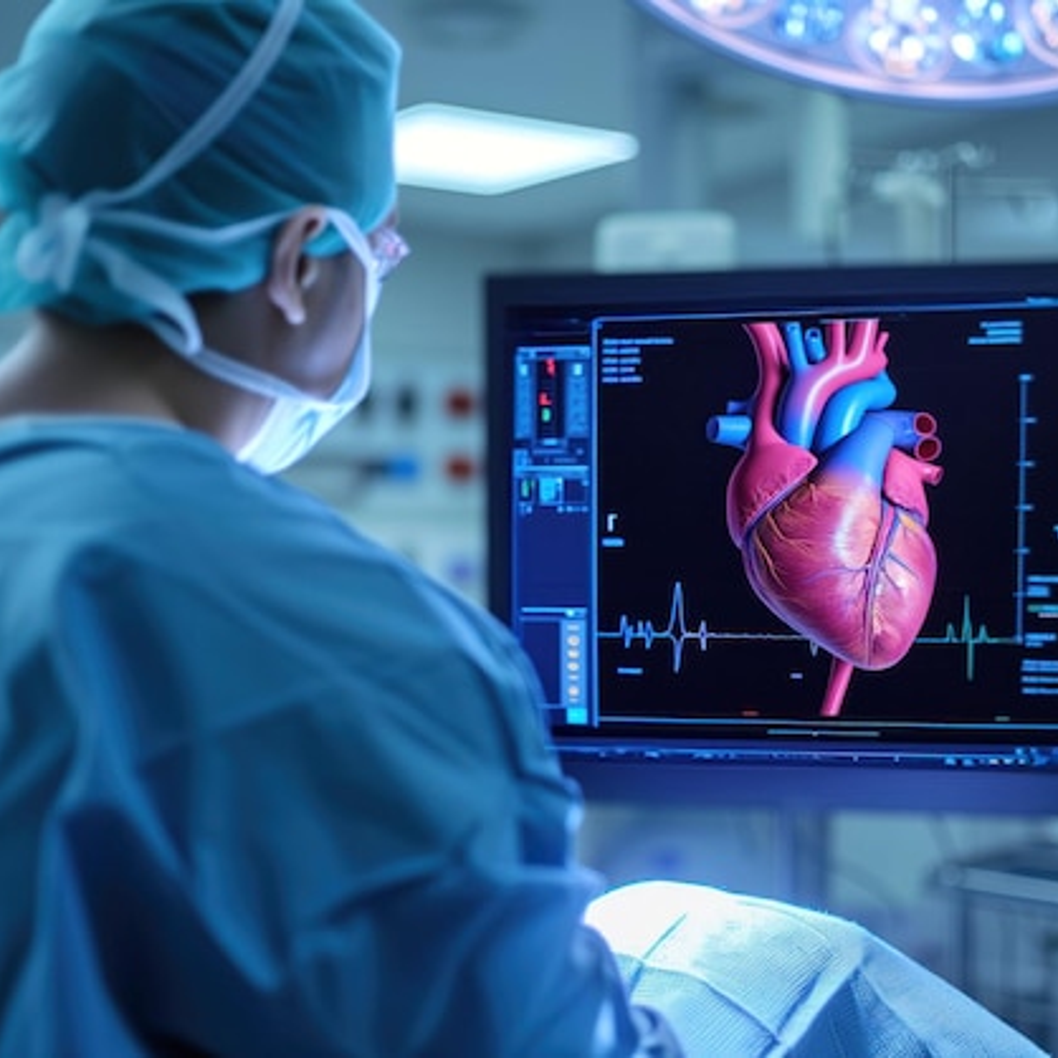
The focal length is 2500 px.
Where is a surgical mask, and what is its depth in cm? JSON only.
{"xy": [294, 403], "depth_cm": 146.1}
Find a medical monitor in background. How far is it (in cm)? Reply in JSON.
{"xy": [846, 530], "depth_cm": 168.9}
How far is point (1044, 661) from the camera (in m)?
1.681
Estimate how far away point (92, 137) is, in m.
1.365
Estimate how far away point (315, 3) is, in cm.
142.3
